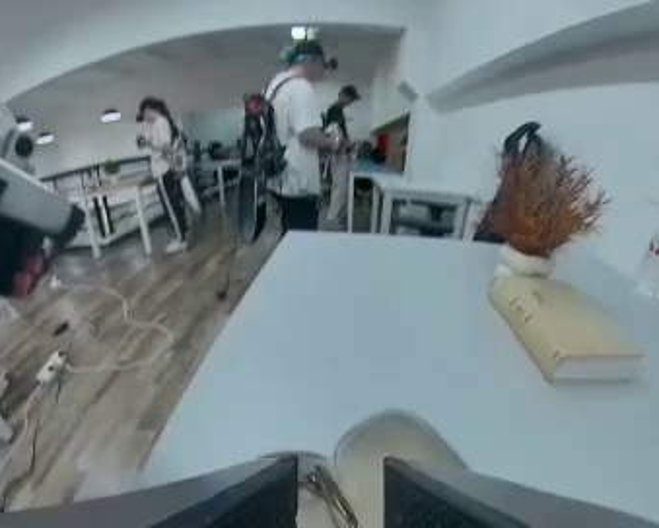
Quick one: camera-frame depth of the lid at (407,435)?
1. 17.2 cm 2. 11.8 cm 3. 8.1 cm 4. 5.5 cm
1
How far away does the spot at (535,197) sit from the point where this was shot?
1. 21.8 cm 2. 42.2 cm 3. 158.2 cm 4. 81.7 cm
2
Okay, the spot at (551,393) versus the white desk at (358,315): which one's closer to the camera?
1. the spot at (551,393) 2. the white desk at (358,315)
1
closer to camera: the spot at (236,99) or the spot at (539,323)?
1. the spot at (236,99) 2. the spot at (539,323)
2
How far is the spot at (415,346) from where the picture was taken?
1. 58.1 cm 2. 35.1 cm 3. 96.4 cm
2
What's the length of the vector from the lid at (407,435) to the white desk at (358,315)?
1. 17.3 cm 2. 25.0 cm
2
